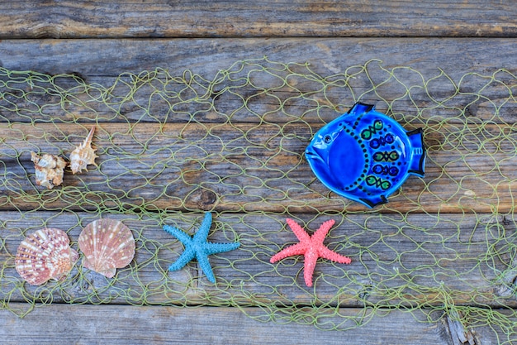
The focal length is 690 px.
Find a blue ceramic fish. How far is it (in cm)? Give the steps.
Position in the image: (366, 155)
Endpoints: (305, 154), (424, 155)
Size in pixels = √((424 − 305)² + (155 − 154)²) = 119 px
True size ≈ 13.9 cm
Depth = focal length × true size / size in pixels = 690 × 13.9 / 119 = 80.6 cm
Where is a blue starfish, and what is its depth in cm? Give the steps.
Position in the image: (198, 247)
Endpoints: (163, 229), (236, 248)
Size in pixels = √((236 − 163)² + (248 − 229)²) = 75 px
True size ≈ 8.5 cm
Depth = focal length × true size / size in pixels = 690 × 8.5 / 75 = 78.2 cm
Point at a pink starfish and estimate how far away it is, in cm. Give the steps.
Position in the image: (310, 248)
Endpoints: (272, 256), (351, 259)
Size in pixels = √((351 − 272)² + (259 − 256)²) = 79 px
True size ≈ 8.8 cm
Depth = focal length × true size / size in pixels = 690 × 8.8 / 79 = 76.9 cm
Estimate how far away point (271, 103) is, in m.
0.804
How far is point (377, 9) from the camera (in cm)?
80.8
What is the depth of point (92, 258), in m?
0.795
